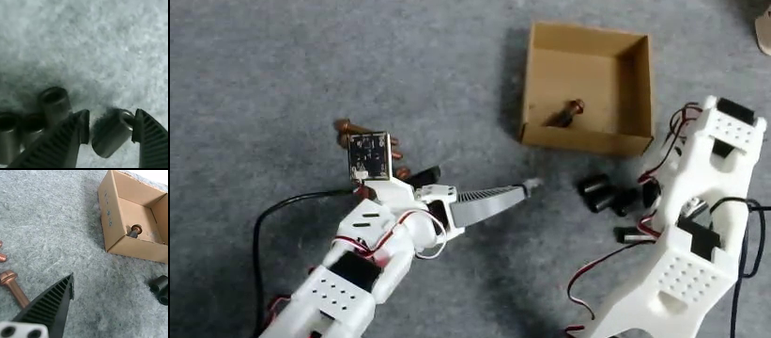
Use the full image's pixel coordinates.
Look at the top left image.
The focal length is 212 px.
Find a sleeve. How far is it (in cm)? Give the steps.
Position in the image: (110, 136)
Opposite edges: (100, 118), (123, 143)
Span in the image = √((123 - 100)² + (143 - 118)²) = 34 px
Actual span ≈ 2.4 cm
Depth = focal length · actual span / span in the image = 212 · 2.4 / 34 = 15.0 cm
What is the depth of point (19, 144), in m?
0.147
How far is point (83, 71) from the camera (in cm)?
12.9
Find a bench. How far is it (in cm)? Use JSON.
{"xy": [159, 33], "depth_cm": 11.7}
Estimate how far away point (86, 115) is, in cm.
11.5
